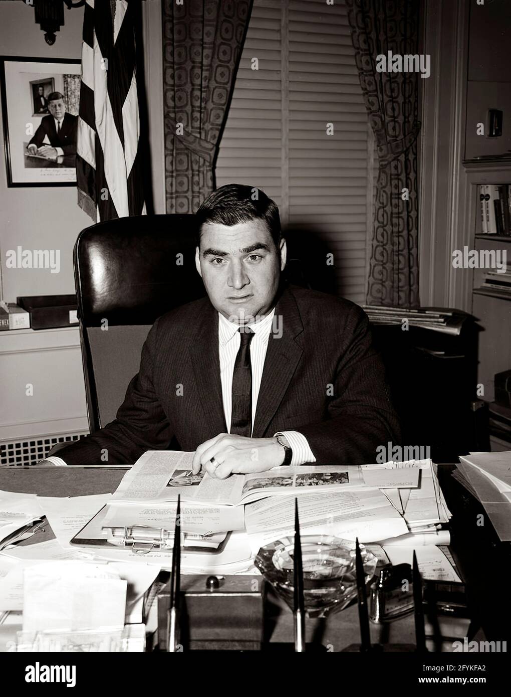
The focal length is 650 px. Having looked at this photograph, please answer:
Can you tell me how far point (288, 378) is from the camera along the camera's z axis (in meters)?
1.62

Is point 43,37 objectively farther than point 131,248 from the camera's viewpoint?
Yes

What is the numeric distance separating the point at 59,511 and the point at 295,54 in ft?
9.57

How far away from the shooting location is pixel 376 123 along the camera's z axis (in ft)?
11.5

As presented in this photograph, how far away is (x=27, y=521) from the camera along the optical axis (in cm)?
106

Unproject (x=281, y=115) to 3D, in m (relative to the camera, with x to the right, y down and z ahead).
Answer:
(0.13, -1.21, 3.38)

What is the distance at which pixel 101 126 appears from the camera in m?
2.85

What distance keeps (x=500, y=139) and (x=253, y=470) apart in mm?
3013

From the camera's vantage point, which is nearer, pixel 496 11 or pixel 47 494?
pixel 47 494

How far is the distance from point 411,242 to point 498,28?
118 centimetres

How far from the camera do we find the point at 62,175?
3.03 m

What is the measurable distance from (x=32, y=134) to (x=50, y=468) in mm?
2104

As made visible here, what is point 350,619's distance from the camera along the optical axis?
803 mm

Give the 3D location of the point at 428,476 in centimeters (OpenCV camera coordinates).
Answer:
(32, 24, 122)

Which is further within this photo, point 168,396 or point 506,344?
point 506,344

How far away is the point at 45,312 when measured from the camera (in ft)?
9.34

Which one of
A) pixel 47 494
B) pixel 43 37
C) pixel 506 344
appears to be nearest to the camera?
pixel 47 494

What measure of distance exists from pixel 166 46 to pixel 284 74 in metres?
0.64

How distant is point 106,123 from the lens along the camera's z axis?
2850 millimetres

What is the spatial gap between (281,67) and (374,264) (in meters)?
1.13

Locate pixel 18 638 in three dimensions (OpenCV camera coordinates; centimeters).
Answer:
(-26, 32, 73)

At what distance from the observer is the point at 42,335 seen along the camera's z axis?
2.86 m

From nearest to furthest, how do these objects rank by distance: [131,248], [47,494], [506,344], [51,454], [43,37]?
[47,494] → [51,454] → [131,248] → [43,37] → [506,344]
